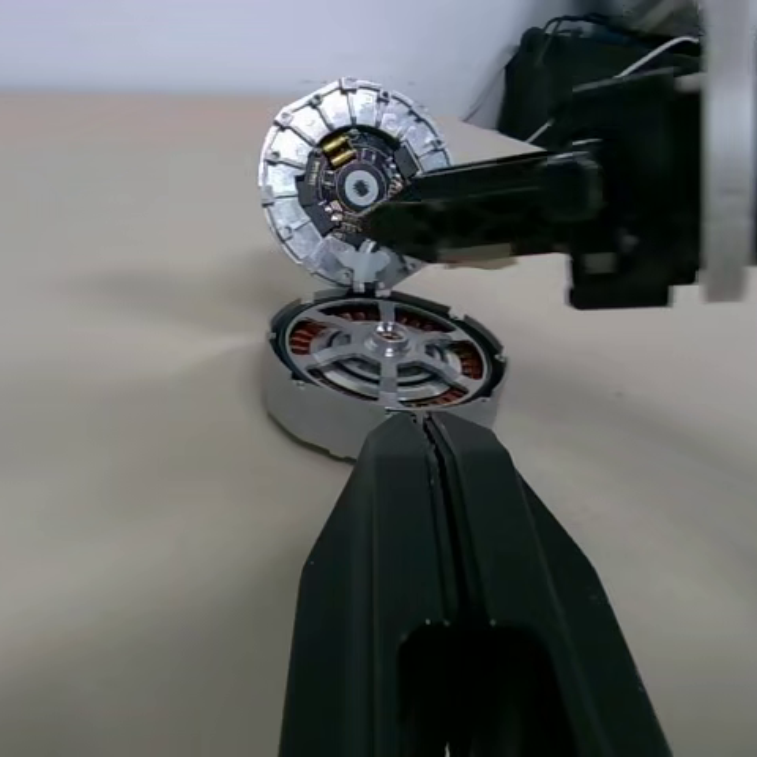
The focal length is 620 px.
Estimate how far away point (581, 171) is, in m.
0.155
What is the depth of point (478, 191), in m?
0.183
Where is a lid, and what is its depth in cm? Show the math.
Pixel: (344, 145)
Opposite edges: (322, 278), (375, 83)
Apparent span = sqrt((375 - 322)^2 + (278 - 83)^2) = 202 px
Real span: about 8.4 cm
Depth = focal length * real span / apparent span = 620 * 8.4 / 202 = 25.8 cm
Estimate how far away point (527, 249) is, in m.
0.184
